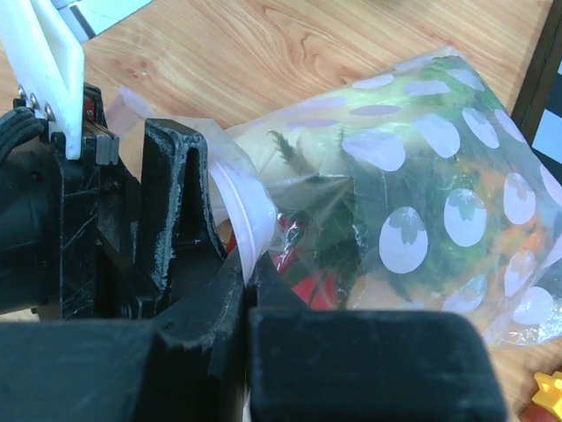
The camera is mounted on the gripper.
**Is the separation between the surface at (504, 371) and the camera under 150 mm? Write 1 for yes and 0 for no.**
0

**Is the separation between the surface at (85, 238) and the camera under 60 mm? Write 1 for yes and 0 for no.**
0

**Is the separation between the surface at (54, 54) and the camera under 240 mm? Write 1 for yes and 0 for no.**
1

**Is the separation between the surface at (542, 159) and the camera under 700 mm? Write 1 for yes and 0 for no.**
1

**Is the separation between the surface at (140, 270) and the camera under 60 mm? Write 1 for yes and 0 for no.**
0

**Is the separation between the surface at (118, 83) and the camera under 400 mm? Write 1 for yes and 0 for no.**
1

